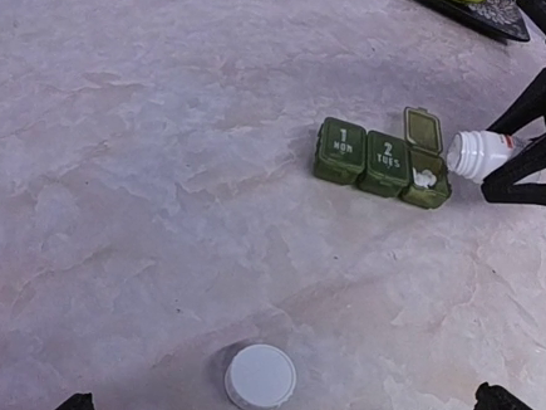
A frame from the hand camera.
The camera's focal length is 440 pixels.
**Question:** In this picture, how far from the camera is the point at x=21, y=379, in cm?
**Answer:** 16.3 centimeters

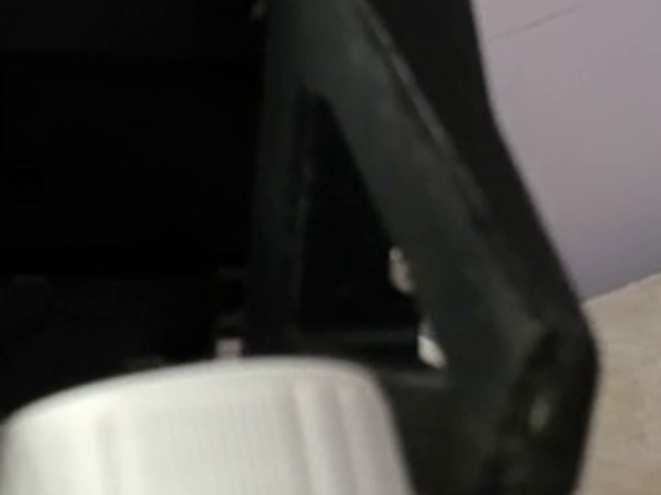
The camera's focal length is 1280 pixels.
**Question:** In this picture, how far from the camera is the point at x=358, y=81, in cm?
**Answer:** 12.9 centimeters

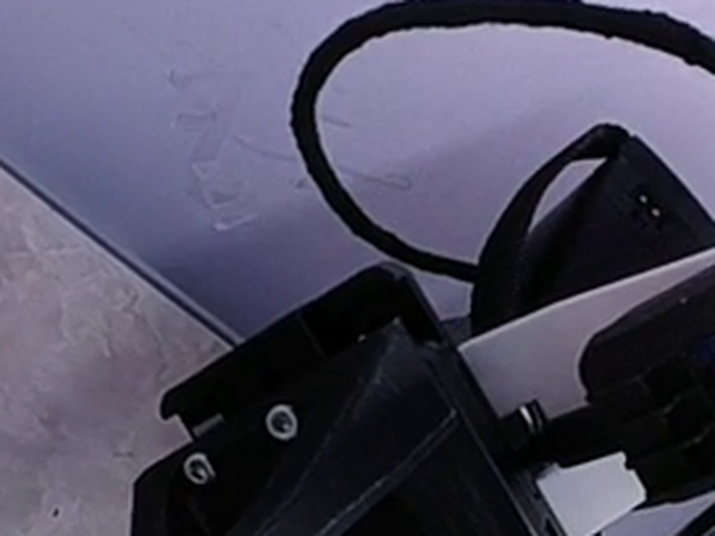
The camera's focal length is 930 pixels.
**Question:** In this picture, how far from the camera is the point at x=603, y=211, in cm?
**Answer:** 24.2 centimeters

